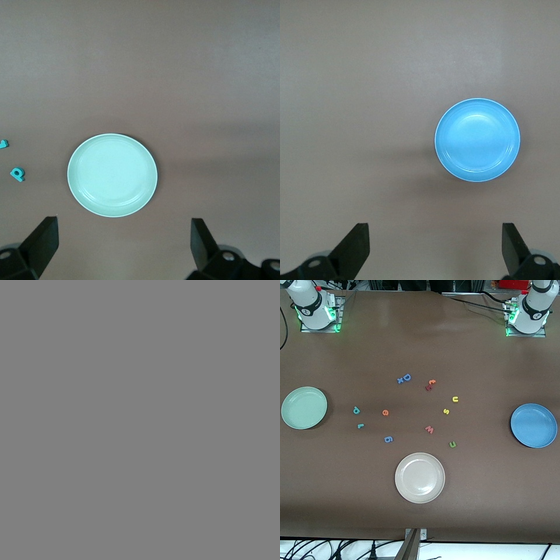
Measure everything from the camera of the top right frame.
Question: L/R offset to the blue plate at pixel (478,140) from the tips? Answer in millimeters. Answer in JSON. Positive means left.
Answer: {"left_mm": -75}

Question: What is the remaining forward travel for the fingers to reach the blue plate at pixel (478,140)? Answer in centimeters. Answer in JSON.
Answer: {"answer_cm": 38}

